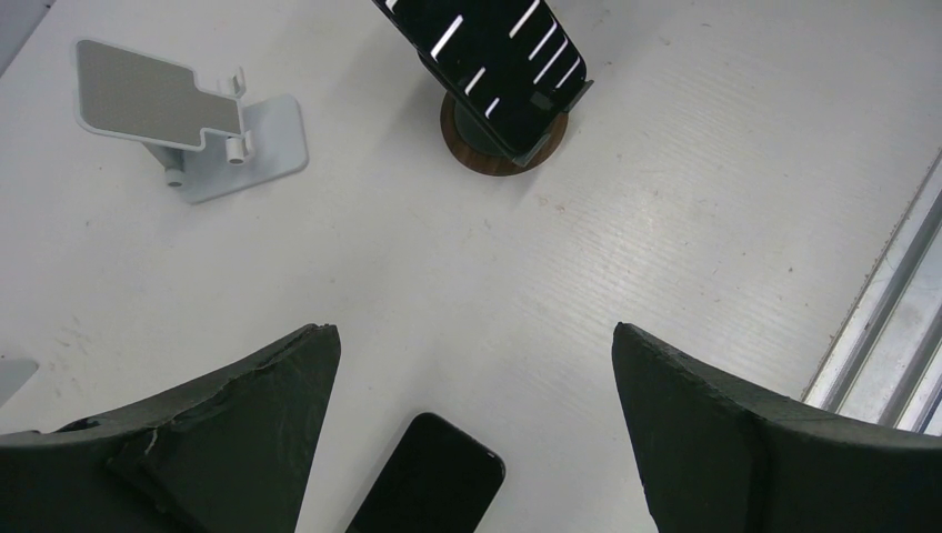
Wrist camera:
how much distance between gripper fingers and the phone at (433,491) The fingertips are 207 mm from the phone at (433,491).
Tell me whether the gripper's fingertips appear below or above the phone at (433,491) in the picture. The gripper's fingertips appear above the phone at (433,491) in the picture.
